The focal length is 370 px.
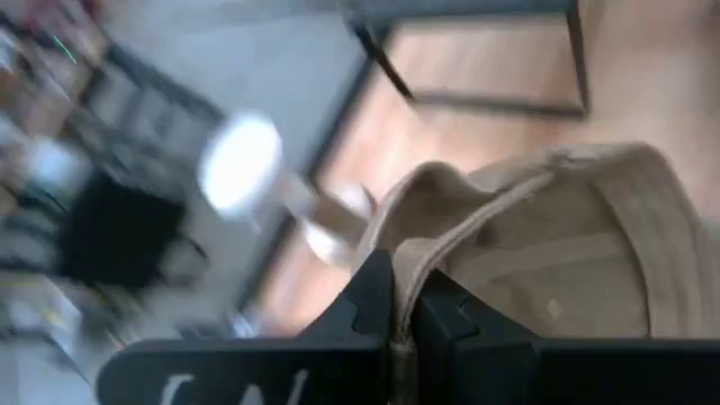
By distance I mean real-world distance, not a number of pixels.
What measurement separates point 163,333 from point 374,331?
2.379m

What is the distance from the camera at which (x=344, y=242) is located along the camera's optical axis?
1.393ft

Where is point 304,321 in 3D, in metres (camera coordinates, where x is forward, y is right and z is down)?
(0.436, -0.070, 0.139)

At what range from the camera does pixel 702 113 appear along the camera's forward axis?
0.951 ft

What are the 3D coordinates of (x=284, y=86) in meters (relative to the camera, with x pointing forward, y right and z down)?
(2.336, -0.508, -0.769)

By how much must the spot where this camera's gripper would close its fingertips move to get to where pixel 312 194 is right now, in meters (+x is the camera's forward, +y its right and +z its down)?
(0.281, -0.065, -0.031)

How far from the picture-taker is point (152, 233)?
7.133ft

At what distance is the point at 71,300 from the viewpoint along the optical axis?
2.351 metres

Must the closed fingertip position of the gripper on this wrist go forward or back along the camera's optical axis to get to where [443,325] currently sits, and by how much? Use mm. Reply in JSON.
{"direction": "back", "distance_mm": 45}

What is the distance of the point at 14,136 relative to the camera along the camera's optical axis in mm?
1984

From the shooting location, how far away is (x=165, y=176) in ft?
8.469

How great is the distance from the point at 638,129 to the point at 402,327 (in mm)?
339

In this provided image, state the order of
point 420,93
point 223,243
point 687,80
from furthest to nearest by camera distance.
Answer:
point 223,243, point 420,93, point 687,80

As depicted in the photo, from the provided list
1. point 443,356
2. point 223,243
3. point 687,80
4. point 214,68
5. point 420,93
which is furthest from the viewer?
point 214,68

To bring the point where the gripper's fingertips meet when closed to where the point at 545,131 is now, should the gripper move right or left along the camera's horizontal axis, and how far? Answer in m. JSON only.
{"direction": "right", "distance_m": 0.170}

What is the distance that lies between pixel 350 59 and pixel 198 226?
53.84 inches

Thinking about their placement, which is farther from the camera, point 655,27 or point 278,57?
point 278,57

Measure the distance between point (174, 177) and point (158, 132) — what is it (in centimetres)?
32.6

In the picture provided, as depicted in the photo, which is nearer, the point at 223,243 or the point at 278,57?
the point at 223,243

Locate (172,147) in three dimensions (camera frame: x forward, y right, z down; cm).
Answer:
(259.8, -136.7, -41.4)

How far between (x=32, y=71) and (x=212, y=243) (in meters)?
1.540

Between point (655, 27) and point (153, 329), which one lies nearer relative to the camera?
point (655, 27)

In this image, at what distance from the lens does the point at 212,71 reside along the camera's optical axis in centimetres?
306.8

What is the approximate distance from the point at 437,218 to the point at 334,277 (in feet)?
1.063

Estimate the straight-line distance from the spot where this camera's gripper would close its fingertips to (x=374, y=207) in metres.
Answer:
0.330

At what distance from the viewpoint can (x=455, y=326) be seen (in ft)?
0.205

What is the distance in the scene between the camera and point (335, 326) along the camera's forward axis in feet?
0.206
